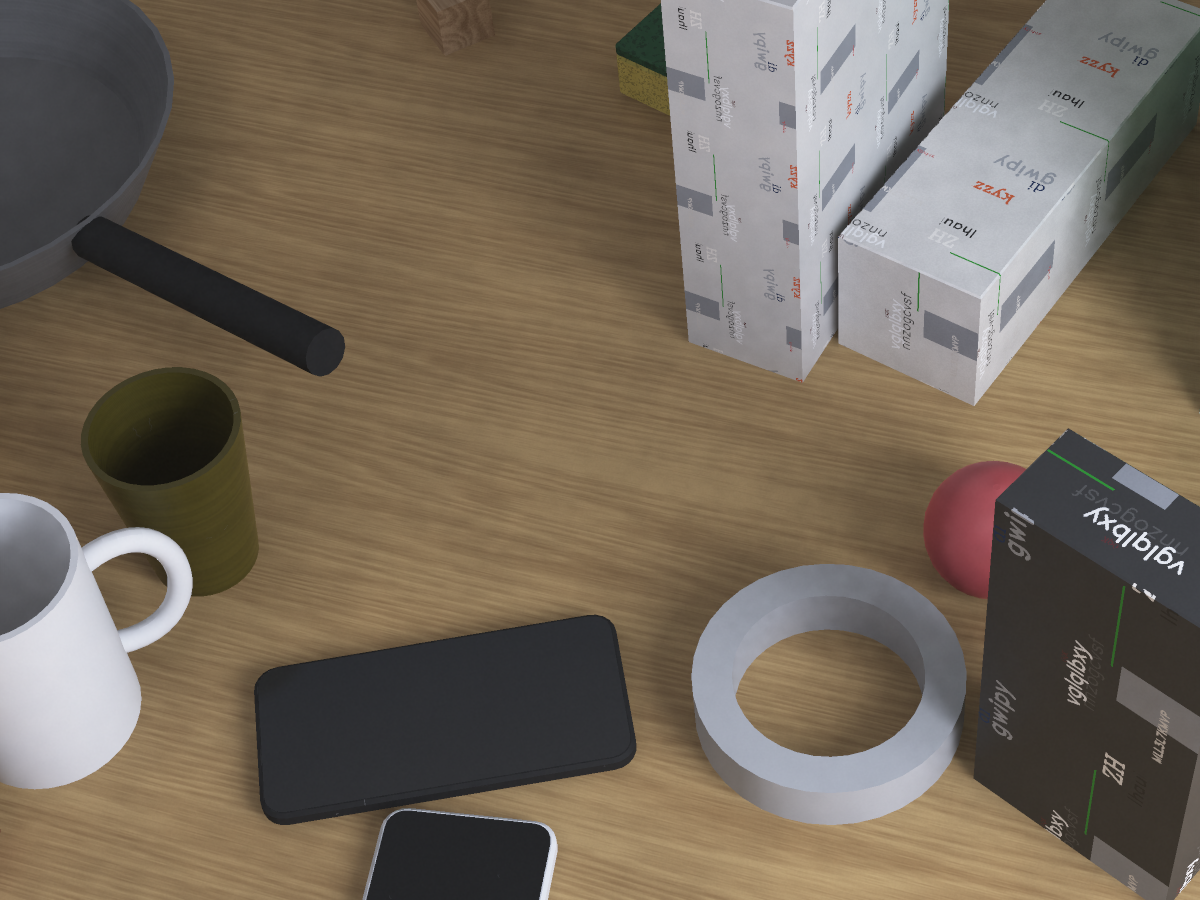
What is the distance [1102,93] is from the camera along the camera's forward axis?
1031 mm

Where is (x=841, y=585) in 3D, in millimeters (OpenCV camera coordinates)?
(98, 55, 929)

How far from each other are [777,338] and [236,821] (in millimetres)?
316

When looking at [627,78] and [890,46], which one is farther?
[627,78]

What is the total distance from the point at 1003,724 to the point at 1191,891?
0.096 meters

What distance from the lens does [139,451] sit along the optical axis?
38.20 inches

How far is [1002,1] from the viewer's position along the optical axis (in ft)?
3.884

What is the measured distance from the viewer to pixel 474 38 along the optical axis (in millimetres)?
1196

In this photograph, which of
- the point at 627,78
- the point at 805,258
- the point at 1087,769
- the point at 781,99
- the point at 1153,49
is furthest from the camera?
the point at 627,78

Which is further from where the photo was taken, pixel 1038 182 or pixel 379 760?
pixel 1038 182

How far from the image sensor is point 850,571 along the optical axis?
93.3 cm

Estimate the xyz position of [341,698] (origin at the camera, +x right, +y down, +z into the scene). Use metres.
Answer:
(-0.106, 0.101, 0.934)

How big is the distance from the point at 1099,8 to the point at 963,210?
0.485 feet

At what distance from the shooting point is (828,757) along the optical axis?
34.58 inches

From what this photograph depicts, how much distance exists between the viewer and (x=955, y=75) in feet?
3.777

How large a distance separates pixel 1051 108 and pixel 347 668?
40.1cm

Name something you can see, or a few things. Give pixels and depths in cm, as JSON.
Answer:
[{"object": "phone", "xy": [442, 719], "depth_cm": 92.3}, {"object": "cup", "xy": [172, 446], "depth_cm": 97.9}]

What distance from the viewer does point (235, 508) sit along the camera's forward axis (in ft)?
3.115
